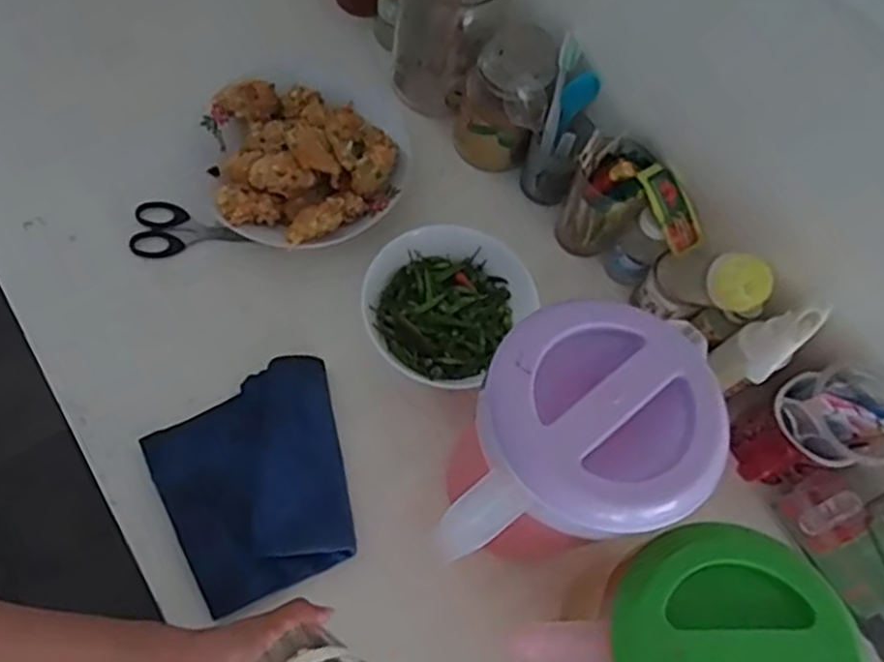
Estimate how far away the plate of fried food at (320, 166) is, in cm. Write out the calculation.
Edge pixels: (208, 168), (409, 168)
Actual size ≈ 18.3 cm
Size in the image = 409 − 208 = 201 px
Focal length ≈ 740 px
Depth = focal length × actual size / size in the image = 740 × 18.3 / 201 = 67.4 cm
